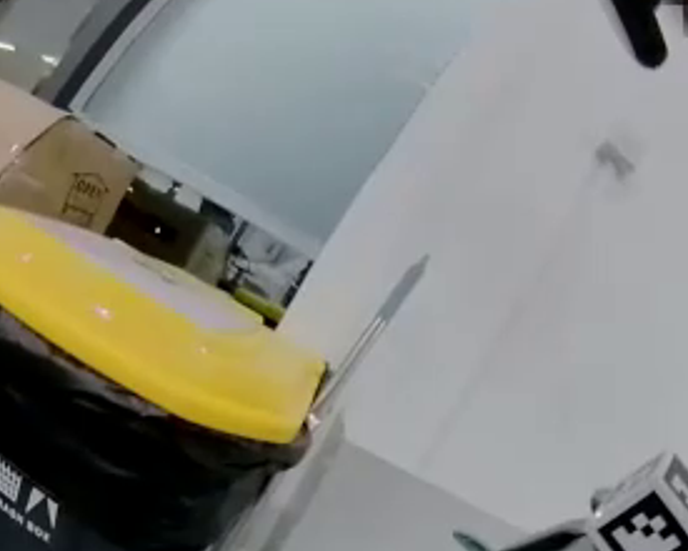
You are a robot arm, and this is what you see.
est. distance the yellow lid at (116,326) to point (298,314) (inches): 15
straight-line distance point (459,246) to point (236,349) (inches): 18
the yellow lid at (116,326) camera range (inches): 9
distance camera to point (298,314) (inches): 24
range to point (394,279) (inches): 25
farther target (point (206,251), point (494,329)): point (206,251)
